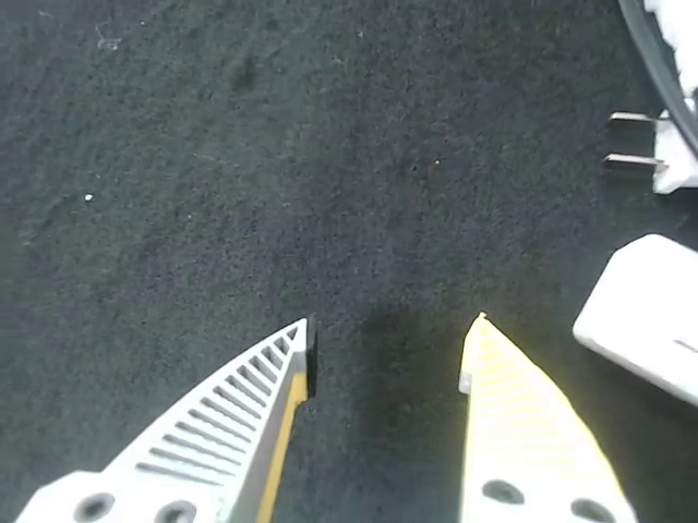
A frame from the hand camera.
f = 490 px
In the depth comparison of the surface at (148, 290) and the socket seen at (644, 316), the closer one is the socket seen at (644, 316).
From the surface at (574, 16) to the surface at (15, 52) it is 17.9 cm.
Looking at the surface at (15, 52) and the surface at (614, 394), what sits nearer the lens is the surface at (614, 394).
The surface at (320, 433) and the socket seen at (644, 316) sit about 8.5 cm from each other.
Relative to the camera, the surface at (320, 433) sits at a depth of 13.4 cm.
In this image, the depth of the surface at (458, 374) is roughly 13.2 cm.
